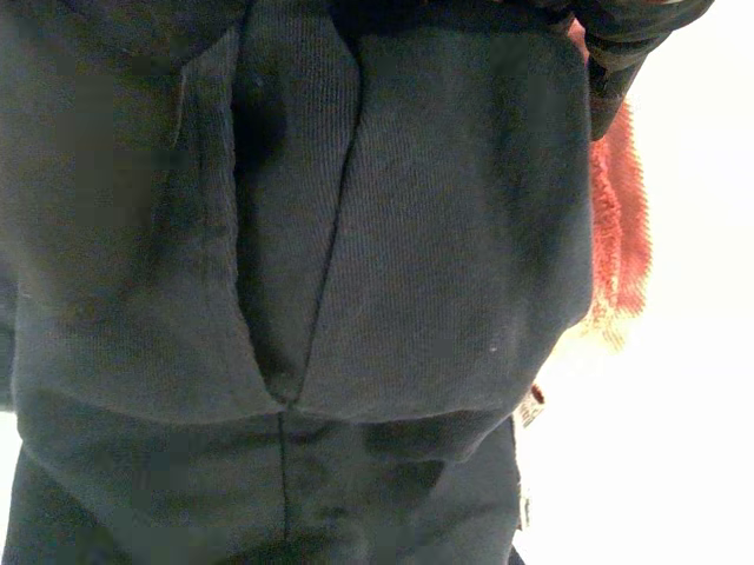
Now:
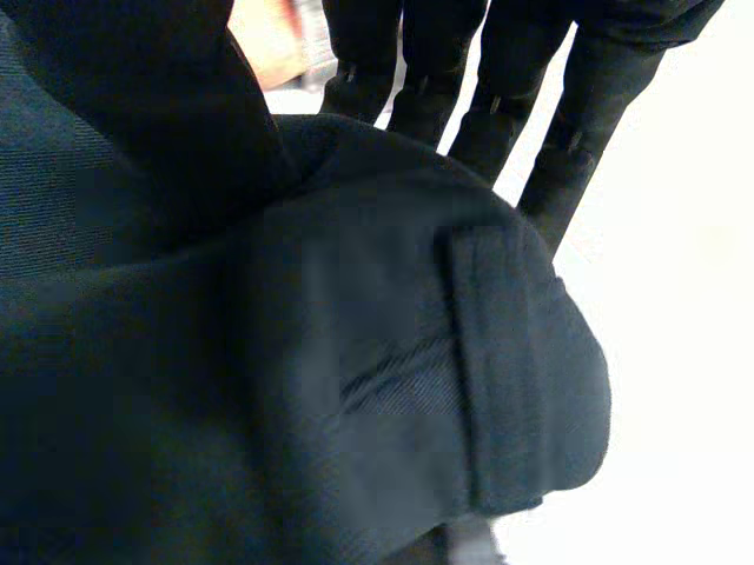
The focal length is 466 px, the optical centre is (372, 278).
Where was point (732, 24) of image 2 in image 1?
out of view
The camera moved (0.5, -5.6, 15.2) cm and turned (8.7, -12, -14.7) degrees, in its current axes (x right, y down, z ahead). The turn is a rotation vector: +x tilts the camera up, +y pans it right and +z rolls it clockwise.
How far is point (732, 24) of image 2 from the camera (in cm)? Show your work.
Same point in image 1: out of view, so can't triangulate
Estimated depth ≈ 45.9 cm
